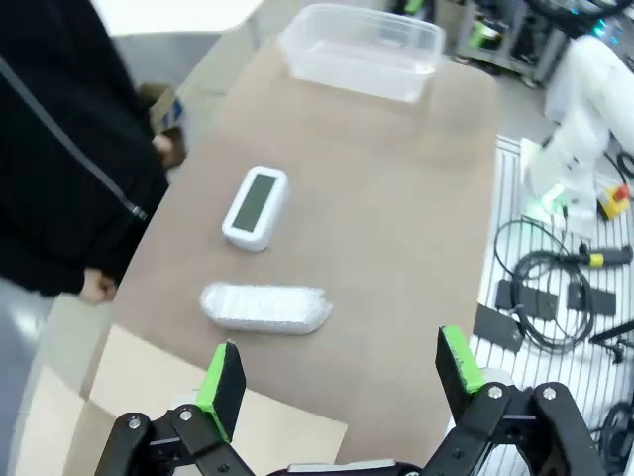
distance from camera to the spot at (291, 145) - 677 mm
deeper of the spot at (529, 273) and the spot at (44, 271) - the spot at (529, 273)
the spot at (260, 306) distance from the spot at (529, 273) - 576 mm
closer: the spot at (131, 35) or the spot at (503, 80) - the spot at (131, 35)
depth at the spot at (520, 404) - 86 mm
